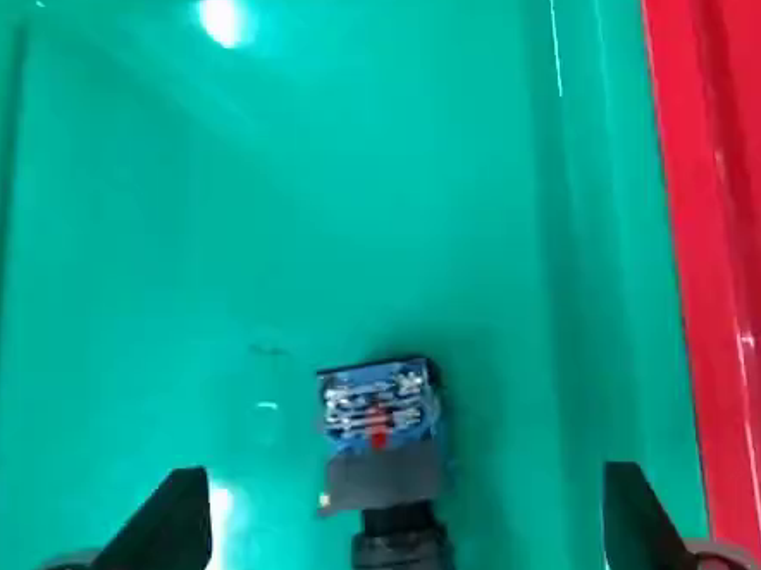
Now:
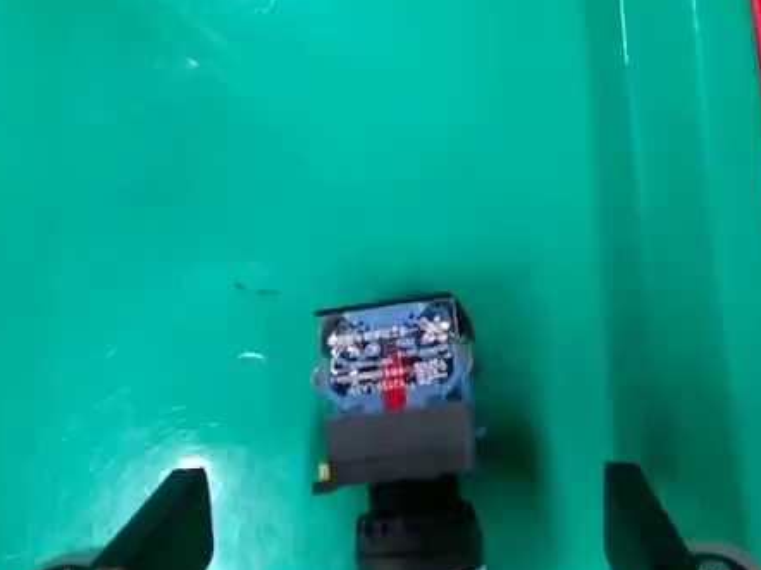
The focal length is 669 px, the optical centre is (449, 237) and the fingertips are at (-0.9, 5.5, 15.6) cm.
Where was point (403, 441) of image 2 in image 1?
[386, 474]
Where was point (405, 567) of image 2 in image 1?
out of view
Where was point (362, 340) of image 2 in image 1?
[352, 393]
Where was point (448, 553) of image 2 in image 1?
[425, 563]
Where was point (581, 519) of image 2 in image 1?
[535, 534]
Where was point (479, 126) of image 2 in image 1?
[446, 206]
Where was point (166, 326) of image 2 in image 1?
[194, 382]
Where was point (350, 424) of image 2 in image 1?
[343, 462]
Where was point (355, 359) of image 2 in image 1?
[347, 409]
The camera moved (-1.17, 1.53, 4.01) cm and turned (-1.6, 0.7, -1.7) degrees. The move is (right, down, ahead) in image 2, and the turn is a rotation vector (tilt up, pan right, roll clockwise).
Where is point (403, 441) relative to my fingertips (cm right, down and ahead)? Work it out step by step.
Same point in image 1: (386, 474)
Lens distortion: small
Corrected for the turn = (386, 474) rotated by (1.6, -0.7, 1.7) degrees = (372, 451)
Disparity in x = 372 - 403 = -31 px
Pixels from centre = 372 - 449 = -77 px
Depth = (focal length * move right - pixels from centre * move ahead) / disparity = (669 * (-1.17) - (-77) * 4.01) / (-31) = (-782.73 - (-308.77)) / (-31) = -473.96 / (-31) = 15.3 cm
Right of the camera = (x - centre x) * depth / focal length = (403 - 449) * 15.3 / 669 = -1.1 cm
Down from the camera = (y - centre y) * depth / focal length = (441 - 237) * 15.3 / 669 = 4.7 cm
Offset = (right, down, depth) - fingertips = (-1.1, 4.7, 15.3) - (-0.9, 5.5, 15.6) = (-0.2, -0.8, -0.3) cm
Would closing now pinch that exact spot? yes
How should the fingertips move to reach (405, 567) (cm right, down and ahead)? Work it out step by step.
Same point in image 1: out of view, so can't triangulate
Depth by eye ≈ 14.1 cm
Right of the camera = (x - centre x) * depth / focal length = (405 - 449) * 14.1 / 669 = -0.9 cm
Down from the camera = (y - centre y) * depth / focal length = (567 - 237) * 14.1 / 669 = 7.0 cm
Offset = (right, down, depth) - fingertips = (-0.9, 7.0, 14.1) - (-0.9, 5.5, 15.6) = (0.0, 1.5, -1.5) cm
Would closing now pinch that exact spot? maybe
